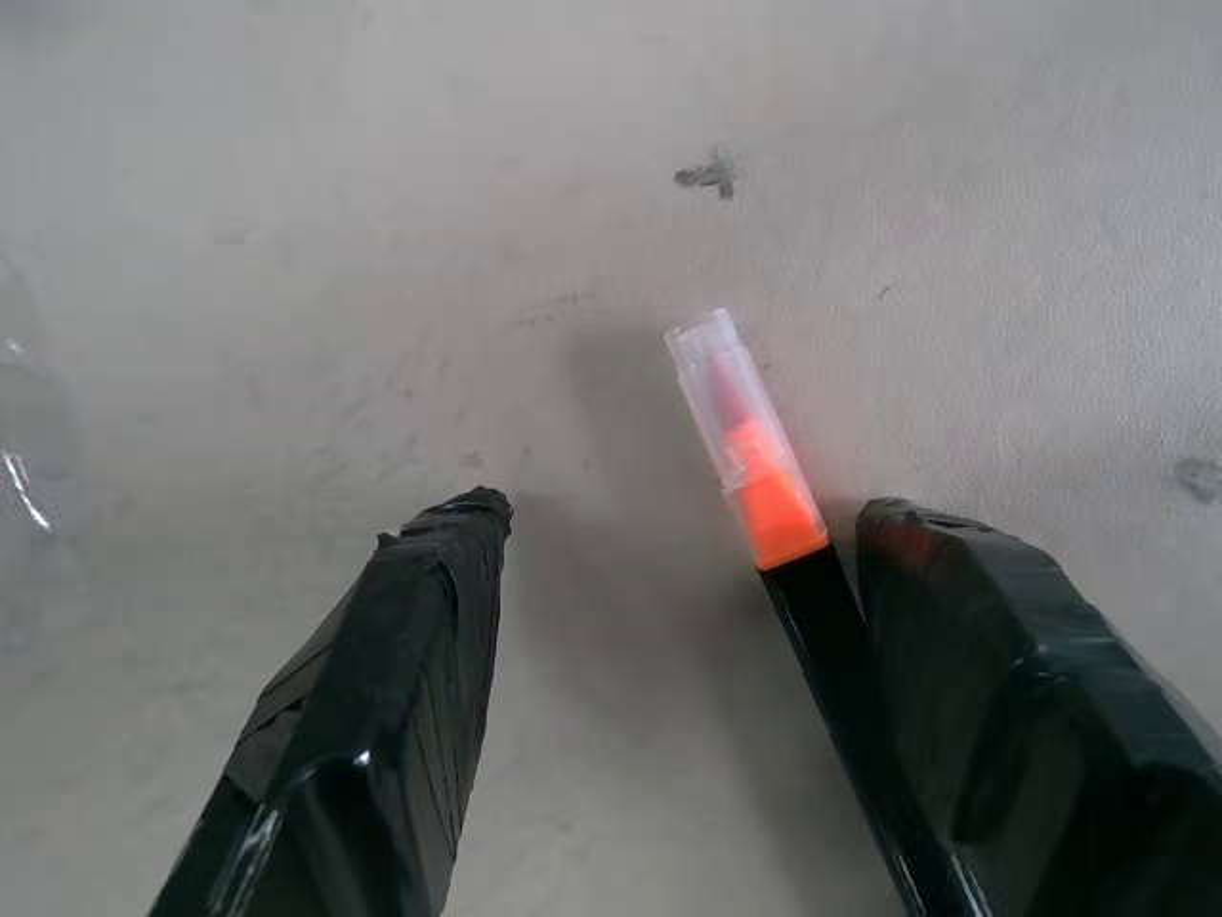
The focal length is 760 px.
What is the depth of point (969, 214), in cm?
10.1
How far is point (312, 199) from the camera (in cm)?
11.5
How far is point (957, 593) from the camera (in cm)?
7.8
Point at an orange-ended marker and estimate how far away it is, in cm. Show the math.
Position in the image: (766, 488)
Edge pixels: (692, 323), (797, 559)
Span in the image = √((797 - 692)² + (559 - 323)²) = 258 px
Physical span ≈ 3.4 cm
Depth = focal length × physical span / span in the image = 760 × 3.4 / 258 = 10.0 cm
